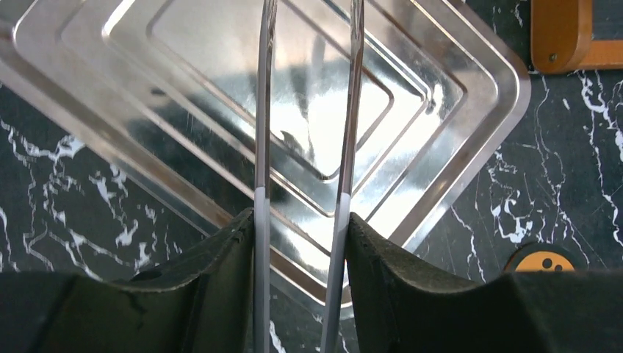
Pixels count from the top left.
Give an estimate of the distance between the spot at pixel column 23, row 92 and the silver tray located at column 455, row 81. I need it in cm. Format: JSON
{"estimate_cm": 31.7}

Give an estimate of the distance between the spot at pixel column 467, row 204 and the spot at pixel column 344, row 63. I need it in cm. Format: JSON
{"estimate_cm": 15.5}

Give an estimate of the distance between the spot at pixel column 507, row 58 and the spot at pixel column 328, row 249. I need it in cm. Format: JSON
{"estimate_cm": 20.8}

Give an estimate of the distance between the spot at pixel column 124, row 177 and the spot at pixel column 600, row 61. I need it in cm. Format: JSON
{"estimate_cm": 37.1}

What depth does the camera see the spot at pixel column 23, row 92 at in cm? Format: JSON
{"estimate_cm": 21.5}

